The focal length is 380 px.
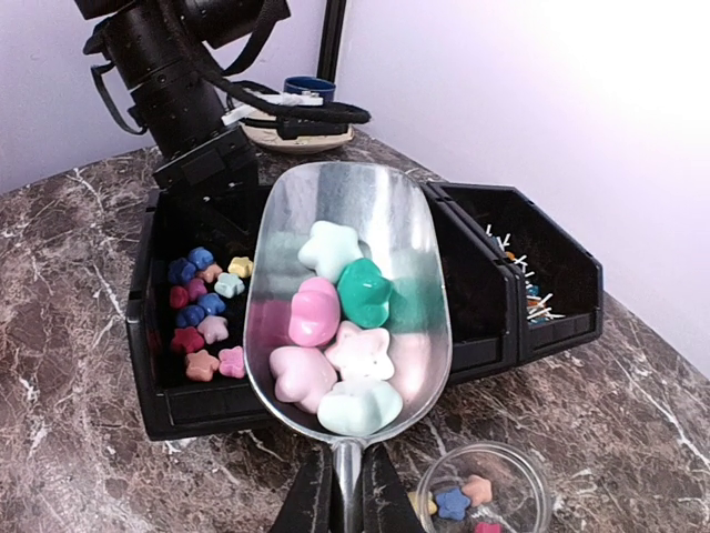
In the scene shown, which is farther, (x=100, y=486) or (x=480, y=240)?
(x=480, y=240)

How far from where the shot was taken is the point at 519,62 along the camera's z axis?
46.1 cm

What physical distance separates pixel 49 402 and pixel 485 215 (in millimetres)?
448

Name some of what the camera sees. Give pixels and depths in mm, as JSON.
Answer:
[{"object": "black bin", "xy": [150, 368], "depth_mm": 170}]

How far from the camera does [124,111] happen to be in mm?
530

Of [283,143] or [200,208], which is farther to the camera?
[283,143]

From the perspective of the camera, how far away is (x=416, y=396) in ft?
0.322

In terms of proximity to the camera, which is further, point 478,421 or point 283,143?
point 283,143

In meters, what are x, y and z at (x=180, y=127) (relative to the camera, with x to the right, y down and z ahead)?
(-0.108, -0.092, 0.223)

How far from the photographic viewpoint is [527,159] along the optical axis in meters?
0.513

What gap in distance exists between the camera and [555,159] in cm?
47.9

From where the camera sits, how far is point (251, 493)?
8.55 inches

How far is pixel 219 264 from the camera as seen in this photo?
31.6cm

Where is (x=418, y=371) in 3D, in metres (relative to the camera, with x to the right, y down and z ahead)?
(0.021, 0.030, 0.105)

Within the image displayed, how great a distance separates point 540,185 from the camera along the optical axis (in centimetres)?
51.1

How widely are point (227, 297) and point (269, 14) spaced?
20.5cm

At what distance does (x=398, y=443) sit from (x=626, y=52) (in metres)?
0.521

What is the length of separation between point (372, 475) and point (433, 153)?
0.641 meters
